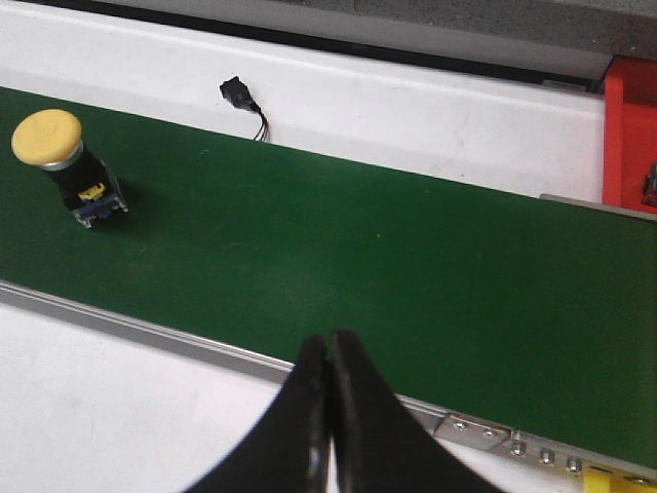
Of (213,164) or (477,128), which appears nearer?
(213,164)

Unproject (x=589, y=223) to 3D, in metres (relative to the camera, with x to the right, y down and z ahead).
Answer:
(0.159, -0.007, 0.312)

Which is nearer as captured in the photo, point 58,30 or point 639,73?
point 639,73

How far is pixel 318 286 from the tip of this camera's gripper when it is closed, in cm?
18.8

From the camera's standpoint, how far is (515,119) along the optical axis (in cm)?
44.1

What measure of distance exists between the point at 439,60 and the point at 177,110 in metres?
0.250

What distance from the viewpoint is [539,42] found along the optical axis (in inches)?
16.14

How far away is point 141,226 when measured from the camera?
33.3 cm

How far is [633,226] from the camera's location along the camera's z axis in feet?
1.013

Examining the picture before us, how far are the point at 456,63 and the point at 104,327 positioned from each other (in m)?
0.374

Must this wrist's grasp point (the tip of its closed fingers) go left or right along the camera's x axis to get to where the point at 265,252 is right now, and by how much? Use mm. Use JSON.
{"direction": "left", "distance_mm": 43}

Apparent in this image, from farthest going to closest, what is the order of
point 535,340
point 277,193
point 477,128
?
point 477,128 > point 277,193 > point 535,340

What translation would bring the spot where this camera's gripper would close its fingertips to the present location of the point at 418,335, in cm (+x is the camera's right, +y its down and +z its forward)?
(4.8, 2.5, 16.8)

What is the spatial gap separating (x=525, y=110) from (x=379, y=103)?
0.419 ft

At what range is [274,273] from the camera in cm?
31.1

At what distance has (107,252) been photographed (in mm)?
325

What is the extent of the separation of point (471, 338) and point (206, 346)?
0.502 ft

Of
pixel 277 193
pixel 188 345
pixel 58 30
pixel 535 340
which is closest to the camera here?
pixel 535 340

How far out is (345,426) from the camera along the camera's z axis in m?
0.079

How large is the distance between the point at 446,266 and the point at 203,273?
150 mm

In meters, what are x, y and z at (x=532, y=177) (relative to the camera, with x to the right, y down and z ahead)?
(0.164, -0.048, 0.413)

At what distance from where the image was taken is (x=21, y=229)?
0.336m

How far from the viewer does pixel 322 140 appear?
17.46 inches

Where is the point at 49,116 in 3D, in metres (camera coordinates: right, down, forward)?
(-0.152, -0.064, 0.274)

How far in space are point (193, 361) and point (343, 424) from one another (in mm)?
298

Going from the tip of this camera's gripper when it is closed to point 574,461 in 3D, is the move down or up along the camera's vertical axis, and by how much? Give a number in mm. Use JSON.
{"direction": "down", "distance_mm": 83}

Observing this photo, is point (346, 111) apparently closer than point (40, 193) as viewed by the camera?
No
